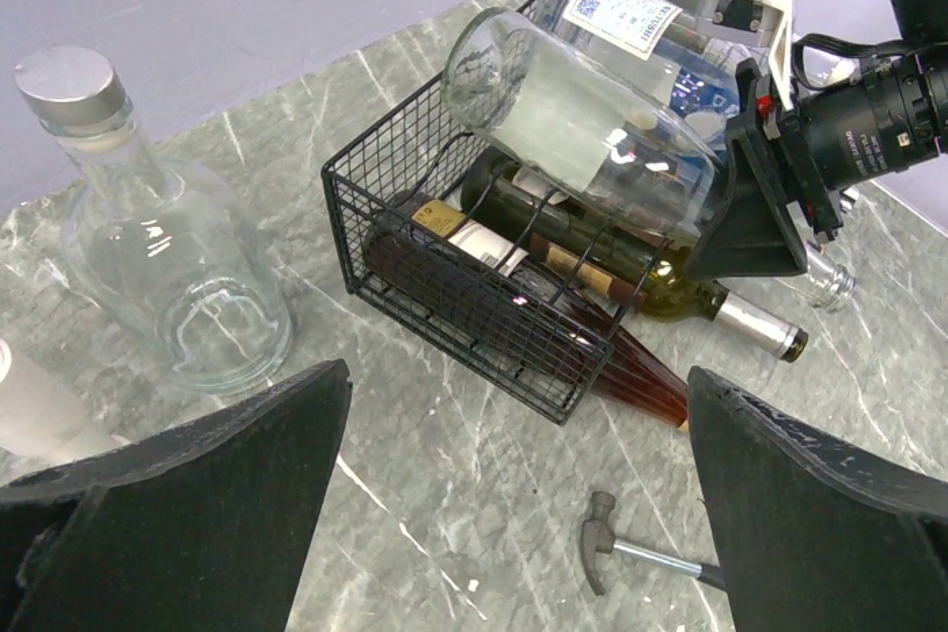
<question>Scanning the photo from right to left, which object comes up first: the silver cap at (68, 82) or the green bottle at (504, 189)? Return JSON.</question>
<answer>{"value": "the green bottle"}</answer>
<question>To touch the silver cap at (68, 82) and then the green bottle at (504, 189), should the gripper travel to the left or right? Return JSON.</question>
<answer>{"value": "right"}</answer>
